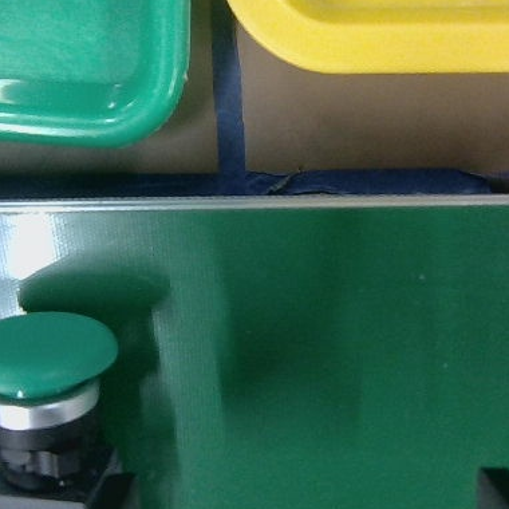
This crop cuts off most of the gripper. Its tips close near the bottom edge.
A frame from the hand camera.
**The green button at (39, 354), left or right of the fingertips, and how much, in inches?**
About 3 inches to the left, I think.

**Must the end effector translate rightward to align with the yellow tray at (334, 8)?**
Yes

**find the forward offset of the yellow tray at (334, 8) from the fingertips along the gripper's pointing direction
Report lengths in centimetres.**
Roughly 6 centimetres.

